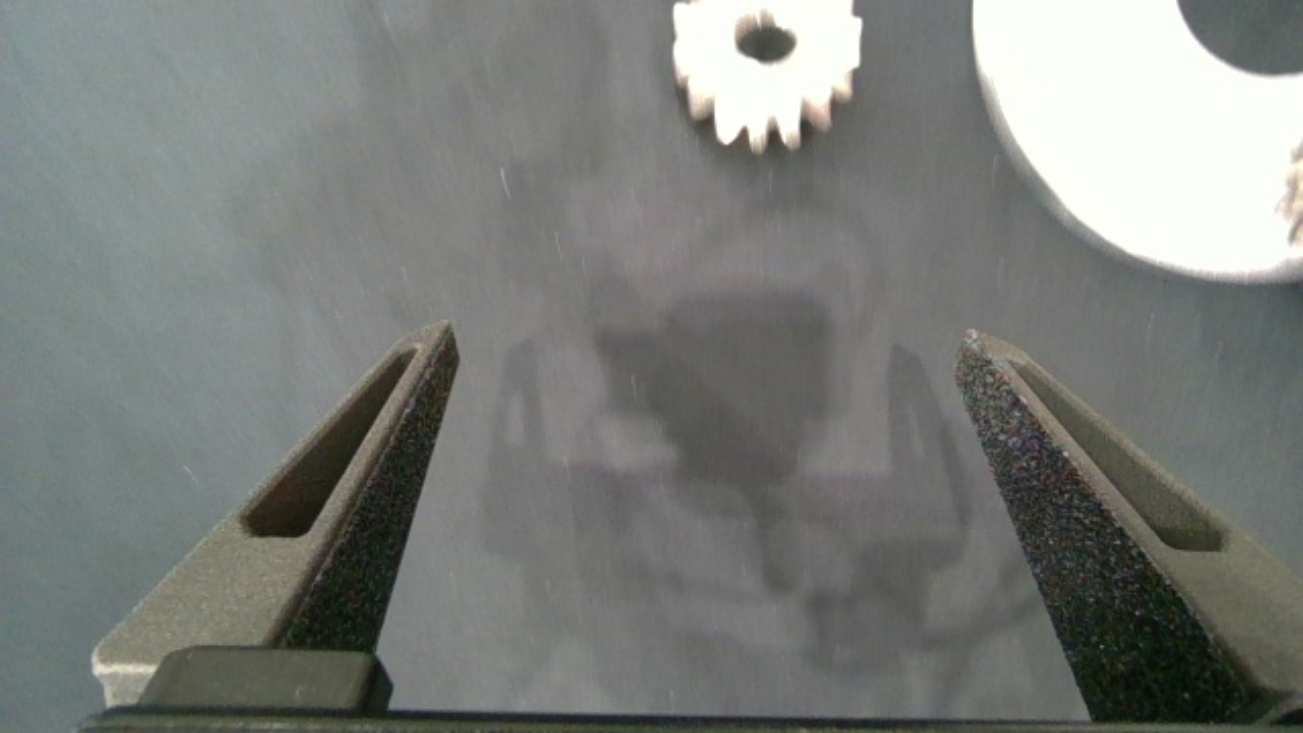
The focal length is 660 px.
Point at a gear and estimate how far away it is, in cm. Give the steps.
Location: (766, 51)
Endpoints: (676, 76), (852, 76)
Size in the image = 852 − 676 = 176 px
True size ≈ 4.2 cm
Depth = focal length × true size ÷ size in the image = 660 × 4.2 ÷ 176 = 15.8 cm
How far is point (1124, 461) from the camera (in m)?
0.090
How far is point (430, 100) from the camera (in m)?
0.176
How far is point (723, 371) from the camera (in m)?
0.181
